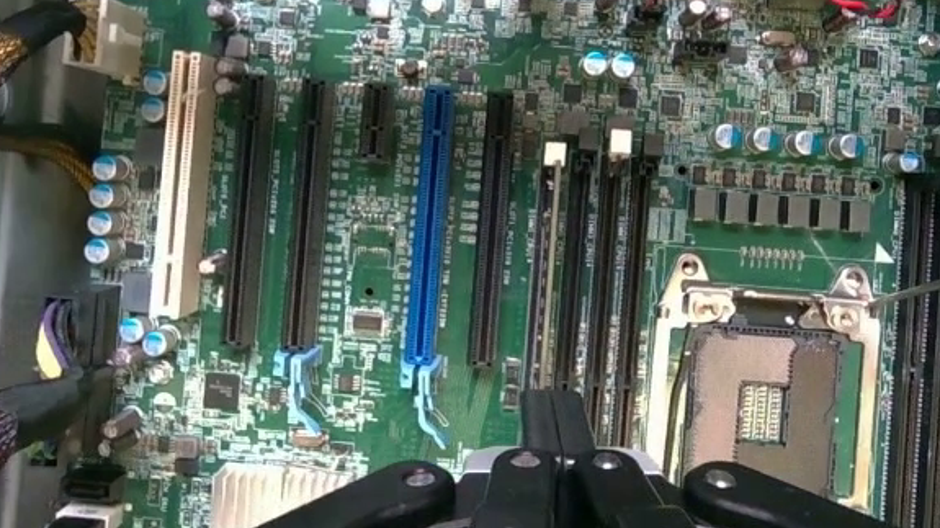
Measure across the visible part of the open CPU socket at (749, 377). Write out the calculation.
True size ≈ 7.6 cm
Edge pixels: (653, 370), (875, 387)
Size in pixels = √((875 − 653)² + (387 − 370)²) = 223 px
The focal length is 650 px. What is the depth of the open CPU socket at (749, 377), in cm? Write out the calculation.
Depth = focal length × true size ÷ size in pixels = 650 × 7.6 ÷ 223 = 22.2 cm
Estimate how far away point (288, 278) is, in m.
0.212
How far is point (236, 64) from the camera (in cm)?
21.2
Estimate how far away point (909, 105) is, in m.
0.219
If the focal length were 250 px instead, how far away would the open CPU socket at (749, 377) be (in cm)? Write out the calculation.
Depth = focal length × true size ÷ size in pixels = 250 × 7.6 ÷ 223 = 8.5 cm
